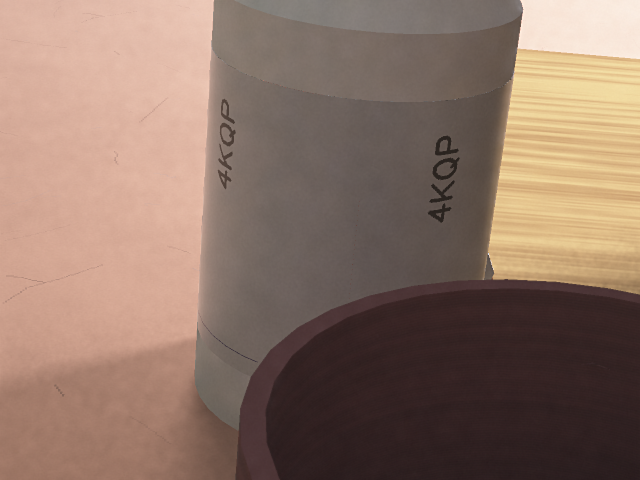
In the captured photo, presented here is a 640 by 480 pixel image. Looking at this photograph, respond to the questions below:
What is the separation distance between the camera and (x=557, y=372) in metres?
0.202

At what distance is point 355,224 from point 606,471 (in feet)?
0.278

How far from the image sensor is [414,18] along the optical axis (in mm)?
259

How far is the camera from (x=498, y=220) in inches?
16.56

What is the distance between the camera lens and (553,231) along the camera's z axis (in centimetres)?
41.6

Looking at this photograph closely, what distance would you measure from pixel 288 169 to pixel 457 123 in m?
0.035

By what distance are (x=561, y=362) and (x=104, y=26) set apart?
1.388 feet

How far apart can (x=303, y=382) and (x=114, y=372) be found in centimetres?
15.0

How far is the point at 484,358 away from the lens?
0.200 meters

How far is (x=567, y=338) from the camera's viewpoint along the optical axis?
0.200m

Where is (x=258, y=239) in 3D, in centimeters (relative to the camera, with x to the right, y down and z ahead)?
(-1.3, 0.0, 28.1)

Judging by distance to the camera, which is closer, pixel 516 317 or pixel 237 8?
pixel 516 317

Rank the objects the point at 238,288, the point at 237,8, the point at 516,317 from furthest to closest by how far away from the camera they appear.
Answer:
1. the point at 238,288
2. the point at 237,8
3. the point at 516,317

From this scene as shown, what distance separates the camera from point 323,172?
0.269 metres

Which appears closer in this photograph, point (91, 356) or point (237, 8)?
point (237, 8)

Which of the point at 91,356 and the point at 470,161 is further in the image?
the point at 91,356

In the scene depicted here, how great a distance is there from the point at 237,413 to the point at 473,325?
0.114m

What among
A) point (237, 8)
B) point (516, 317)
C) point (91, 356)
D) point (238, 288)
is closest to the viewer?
point (516, 317)

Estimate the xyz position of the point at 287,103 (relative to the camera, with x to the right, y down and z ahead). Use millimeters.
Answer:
(-6, -27, 267)

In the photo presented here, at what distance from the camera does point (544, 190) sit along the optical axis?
447 mm

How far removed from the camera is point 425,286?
19.4 centimetres

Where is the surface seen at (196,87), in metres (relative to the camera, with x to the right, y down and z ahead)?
(-0.048, -0.059, 0.522)

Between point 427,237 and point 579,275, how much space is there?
0.400ft
